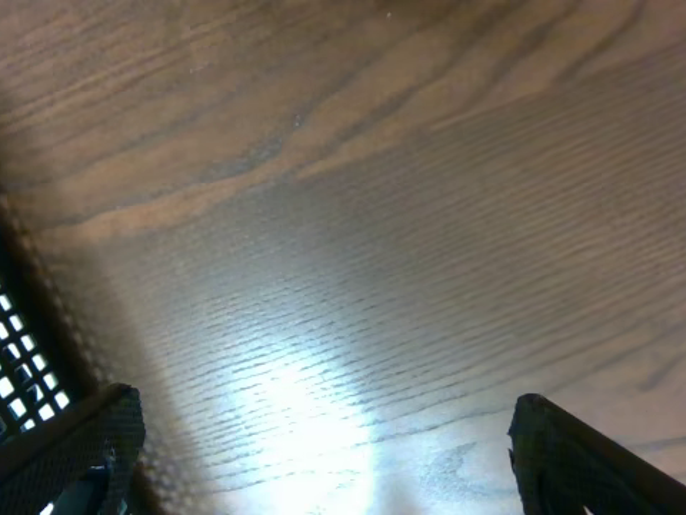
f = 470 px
### Which one is deeper in the image, the point at <622, 437> or the point at <106, 67>?
[A] the point at <106, 67>
[B] the point at <622, 437>
[B]

